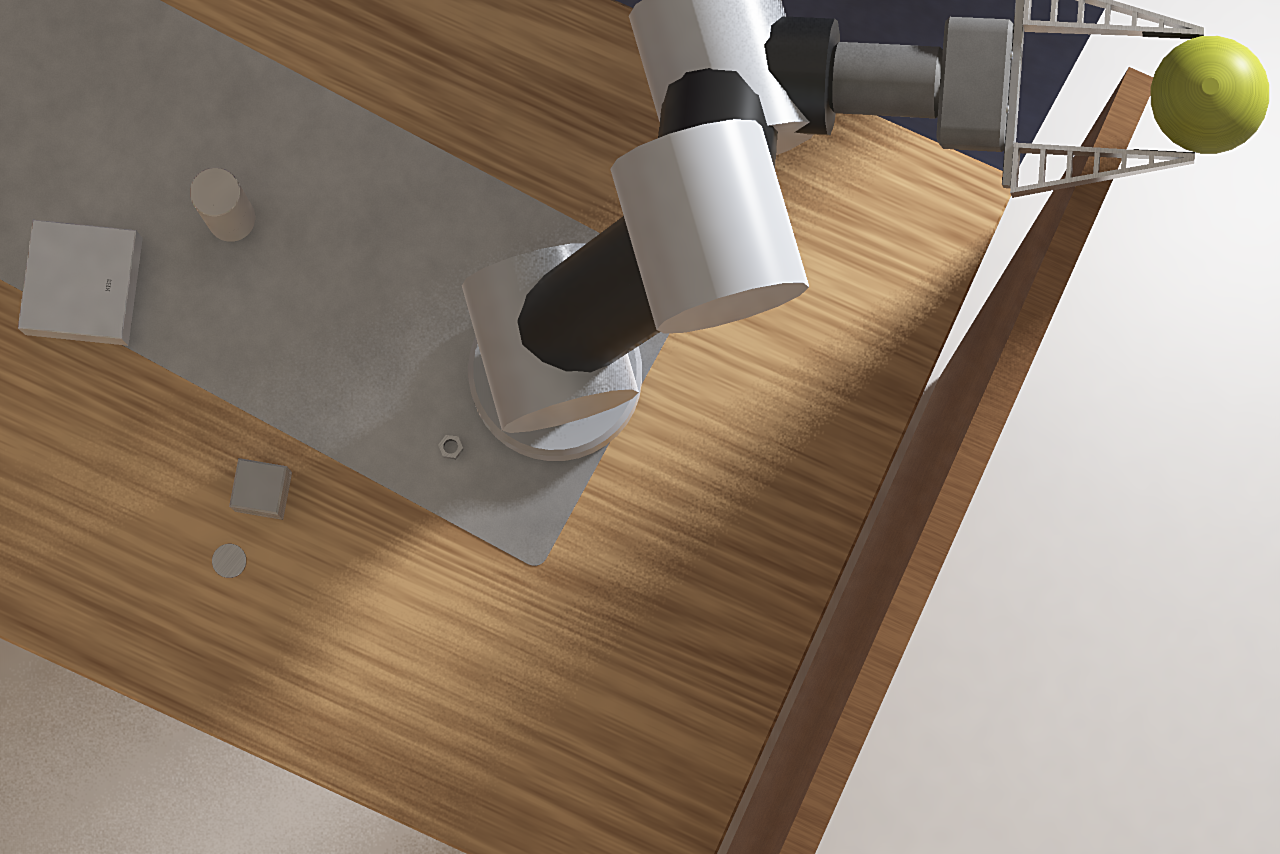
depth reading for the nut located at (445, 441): 2.2 meters
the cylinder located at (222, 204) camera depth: 2.1 meters
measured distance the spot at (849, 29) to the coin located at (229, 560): 0.9 meters
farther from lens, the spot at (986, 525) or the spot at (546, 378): the spot at (986, 525)
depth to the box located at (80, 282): 2.2 meters
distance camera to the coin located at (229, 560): 2.2 meters
